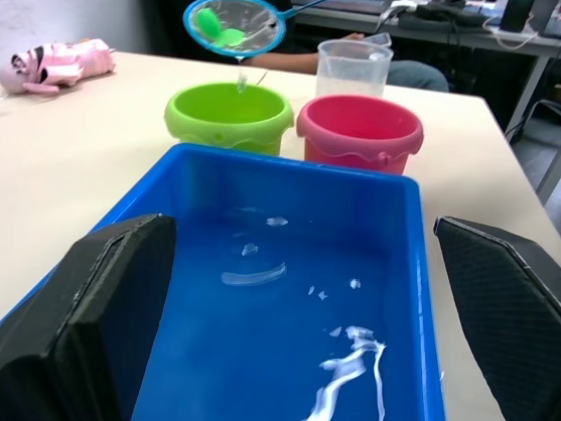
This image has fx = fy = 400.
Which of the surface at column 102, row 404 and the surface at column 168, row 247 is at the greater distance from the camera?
The farther one is the surface at column 168, row 247.
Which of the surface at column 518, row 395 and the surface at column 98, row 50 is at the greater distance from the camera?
The farther one is the surface at column 98, row 50.
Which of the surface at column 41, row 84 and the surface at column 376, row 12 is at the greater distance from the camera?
The farther one is the surface at column 376, row 12.
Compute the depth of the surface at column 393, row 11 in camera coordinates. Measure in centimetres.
It's roughly 111.0cm from the lens.
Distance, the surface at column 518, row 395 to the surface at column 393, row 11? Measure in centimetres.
Around 123.5cm.
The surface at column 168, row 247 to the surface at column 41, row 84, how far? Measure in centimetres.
Approximately 64.8cm.
